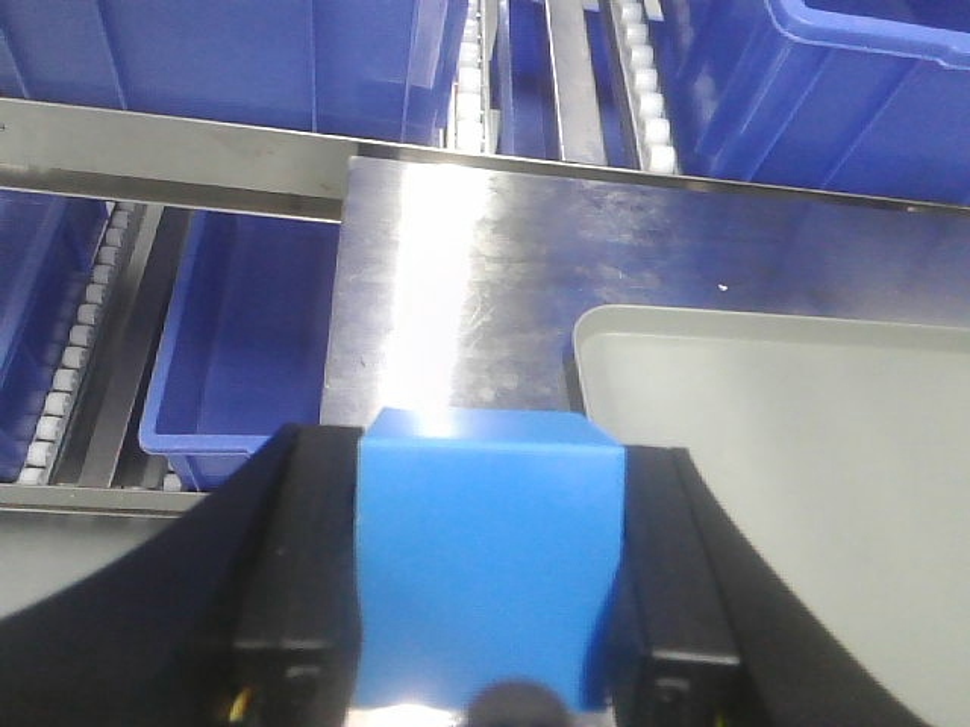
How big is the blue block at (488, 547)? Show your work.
True size ~ 3.6 cm
Opposite edges: (486, 684), (492, 410)
Size in the image = sqrt((492 - 486)**2 + (684 - 410)**2) = 274 px
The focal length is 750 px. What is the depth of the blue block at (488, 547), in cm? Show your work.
Distance from the camera = focal length * true size / size in the image = 750 * 3.6 / 274 = 9.9 cm
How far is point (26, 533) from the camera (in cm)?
102.3
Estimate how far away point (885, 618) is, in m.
0.347
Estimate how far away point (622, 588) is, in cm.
9.0
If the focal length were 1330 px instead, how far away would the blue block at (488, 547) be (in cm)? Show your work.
Distance from the camera = focal length * true size / size in the image = 1330 * 3.6 / 274 = 17.5 cm
